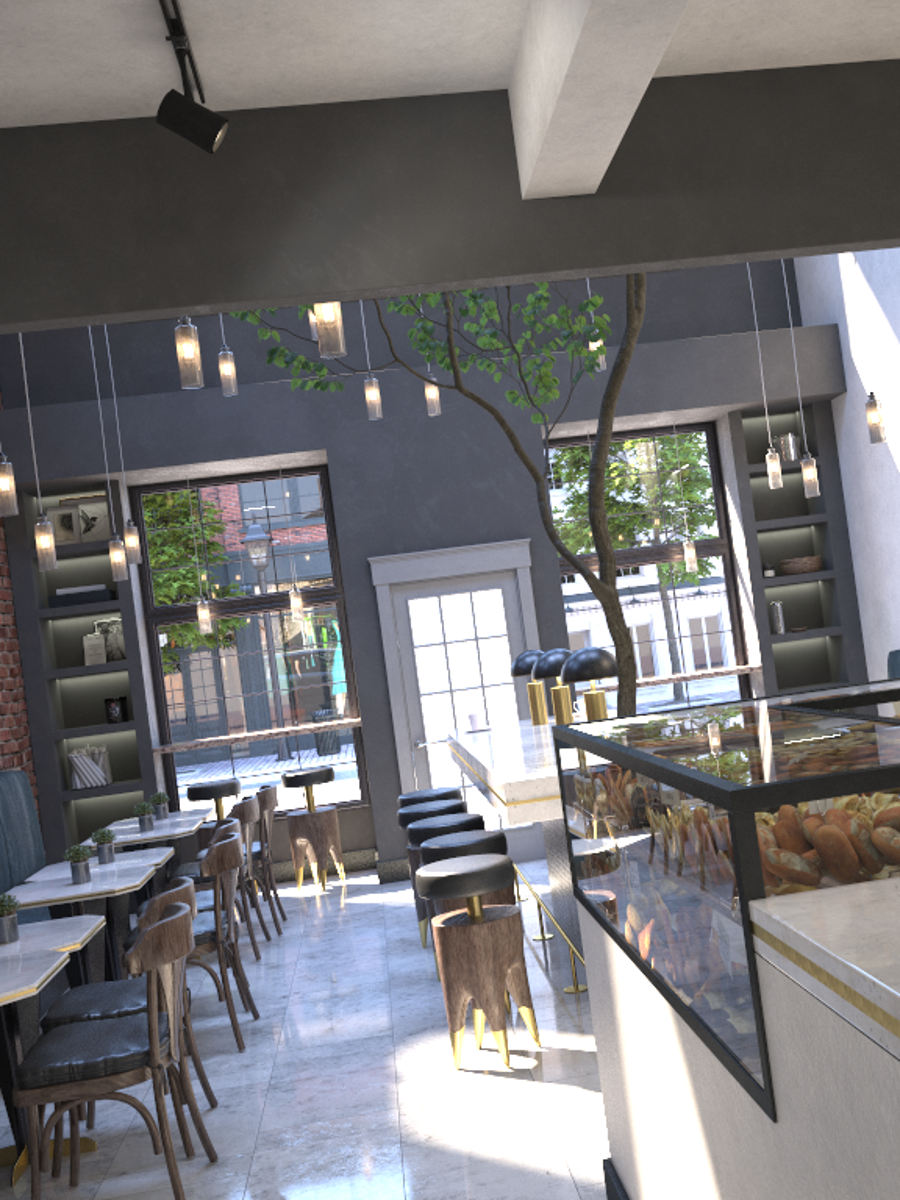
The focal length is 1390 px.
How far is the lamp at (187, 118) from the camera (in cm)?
310.9
